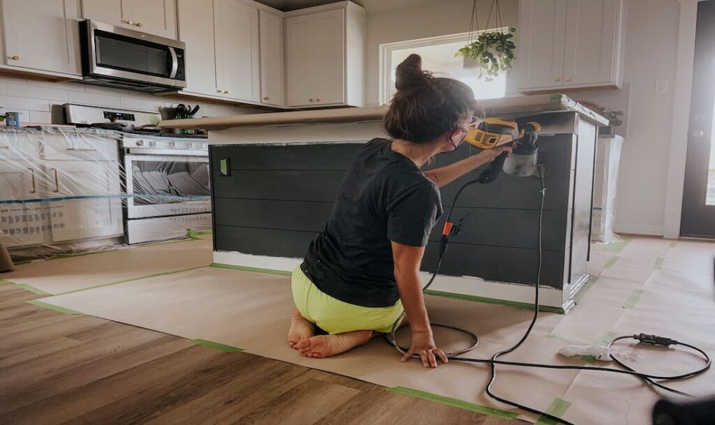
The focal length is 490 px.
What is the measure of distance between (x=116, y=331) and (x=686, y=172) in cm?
430

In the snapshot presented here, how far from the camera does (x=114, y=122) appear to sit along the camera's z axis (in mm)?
3686

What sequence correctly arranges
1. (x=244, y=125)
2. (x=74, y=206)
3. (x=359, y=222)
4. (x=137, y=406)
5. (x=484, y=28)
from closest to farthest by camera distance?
1. (x=137, y=406)
2. (x=359, y=222)
3. (x=244, y=125)
4. (x=74, y=206)
5. (x=484, y=28)

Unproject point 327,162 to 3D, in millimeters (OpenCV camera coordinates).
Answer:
(-151, -246, 2438)

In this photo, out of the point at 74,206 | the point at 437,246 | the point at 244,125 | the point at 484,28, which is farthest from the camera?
the point at 484,28

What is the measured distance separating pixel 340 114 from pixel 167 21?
2.81 meters

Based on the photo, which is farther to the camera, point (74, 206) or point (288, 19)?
point (288, 19)

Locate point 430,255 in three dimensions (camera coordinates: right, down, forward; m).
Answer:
(0.33, 0.19, 2.21)

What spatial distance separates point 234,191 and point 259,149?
0.29 meters

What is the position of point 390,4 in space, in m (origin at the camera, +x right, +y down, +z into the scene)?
(0.34, -2.15, 5.07)

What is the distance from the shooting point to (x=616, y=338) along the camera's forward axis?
1590mm

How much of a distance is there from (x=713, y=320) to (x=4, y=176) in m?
3.61

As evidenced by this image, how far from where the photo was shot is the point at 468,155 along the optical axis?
2.08 meters

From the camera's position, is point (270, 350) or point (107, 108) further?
point (107, 108)

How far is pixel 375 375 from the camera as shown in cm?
134

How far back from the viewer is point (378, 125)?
7.42 feet

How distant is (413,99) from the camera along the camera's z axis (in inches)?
52.1

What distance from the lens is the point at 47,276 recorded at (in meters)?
2.59

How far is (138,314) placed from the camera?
75.5 inches

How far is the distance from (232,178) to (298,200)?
0.45 metres

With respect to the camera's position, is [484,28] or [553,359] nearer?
[553,359]

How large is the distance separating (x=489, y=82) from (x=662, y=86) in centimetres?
138

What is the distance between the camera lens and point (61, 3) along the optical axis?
335 cm
